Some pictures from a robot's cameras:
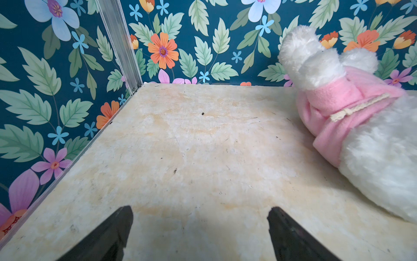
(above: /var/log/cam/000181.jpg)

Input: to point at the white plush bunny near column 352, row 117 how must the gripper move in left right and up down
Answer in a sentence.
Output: Jog 18.0 centimetres right and 2.3 centimetres up.
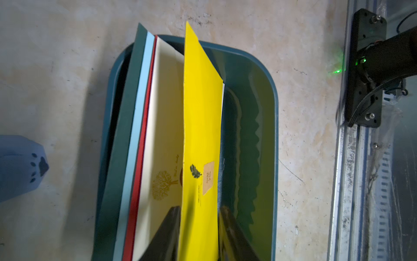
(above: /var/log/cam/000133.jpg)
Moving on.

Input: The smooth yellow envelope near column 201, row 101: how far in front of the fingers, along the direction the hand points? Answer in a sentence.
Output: That'd be 3.3 centimetres.
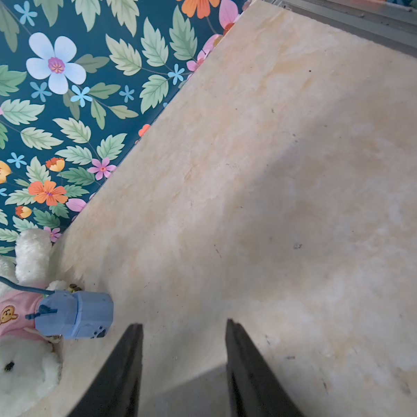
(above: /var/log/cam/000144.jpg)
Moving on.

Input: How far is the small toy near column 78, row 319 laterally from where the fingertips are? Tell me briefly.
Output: Estimate: 13.9 centimetres left.
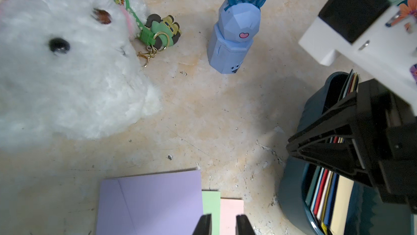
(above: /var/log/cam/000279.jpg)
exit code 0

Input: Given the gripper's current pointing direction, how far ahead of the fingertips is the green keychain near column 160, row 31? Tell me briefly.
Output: Close to 21.7 centimetres.
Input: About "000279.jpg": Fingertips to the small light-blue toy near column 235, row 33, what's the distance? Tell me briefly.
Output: roughly 21.1 centimetres
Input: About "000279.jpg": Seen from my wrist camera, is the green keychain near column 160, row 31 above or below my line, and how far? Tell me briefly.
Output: Roughly 9.4 centimetres up.
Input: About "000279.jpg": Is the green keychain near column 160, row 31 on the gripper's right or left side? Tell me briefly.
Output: Easy: left.
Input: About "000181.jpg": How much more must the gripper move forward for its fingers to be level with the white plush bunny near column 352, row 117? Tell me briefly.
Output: Around 9.9 centimetres forward.
